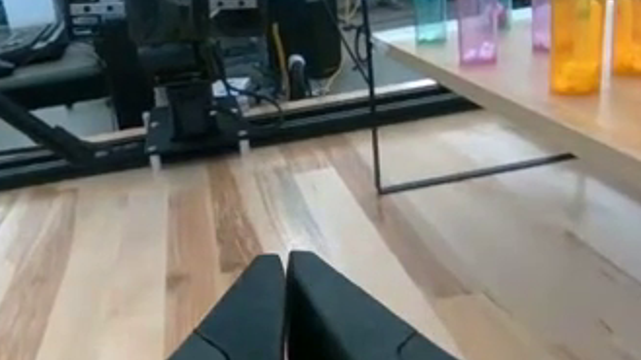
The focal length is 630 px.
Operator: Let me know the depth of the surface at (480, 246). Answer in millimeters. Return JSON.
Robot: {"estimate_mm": 464}
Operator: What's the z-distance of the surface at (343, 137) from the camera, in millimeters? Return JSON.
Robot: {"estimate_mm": 684}
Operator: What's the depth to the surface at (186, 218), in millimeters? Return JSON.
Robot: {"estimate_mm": 542}
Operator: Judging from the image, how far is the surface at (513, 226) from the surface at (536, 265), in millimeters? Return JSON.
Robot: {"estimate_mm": 52}
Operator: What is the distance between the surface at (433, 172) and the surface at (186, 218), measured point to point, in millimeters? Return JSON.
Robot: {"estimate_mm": 225}
